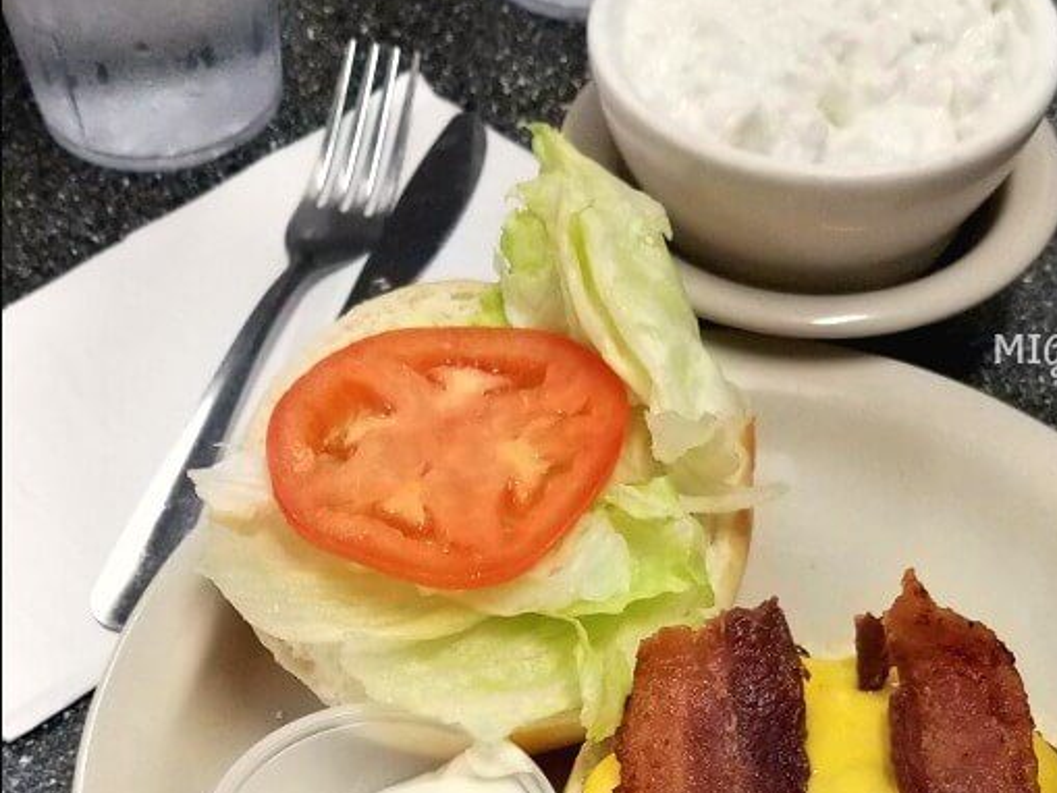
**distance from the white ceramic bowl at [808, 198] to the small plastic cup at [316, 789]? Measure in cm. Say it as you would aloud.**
sixteen centimetres

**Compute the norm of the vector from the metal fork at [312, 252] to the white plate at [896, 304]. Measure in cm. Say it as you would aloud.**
fourteen centimetres

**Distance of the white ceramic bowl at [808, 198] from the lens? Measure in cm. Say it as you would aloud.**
forty-five centimetres

